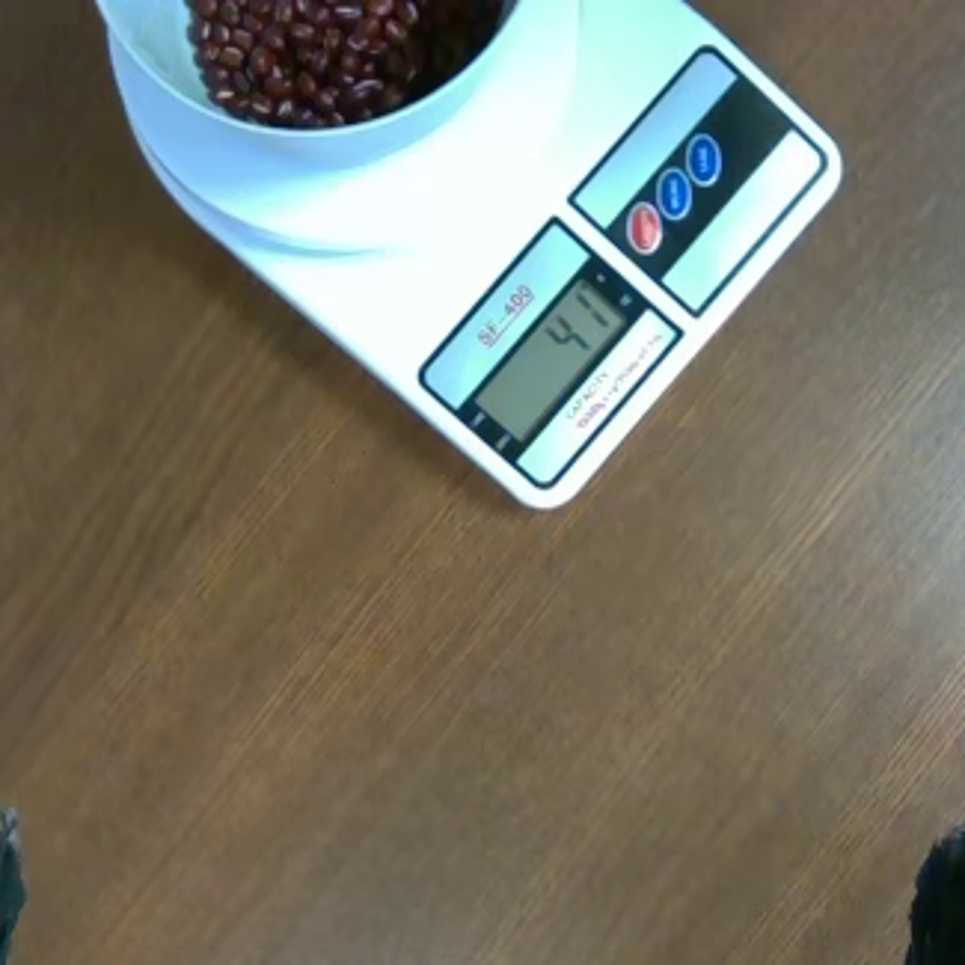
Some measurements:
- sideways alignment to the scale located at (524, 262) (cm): 1.3 right
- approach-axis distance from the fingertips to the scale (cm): 23.8
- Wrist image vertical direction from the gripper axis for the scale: up
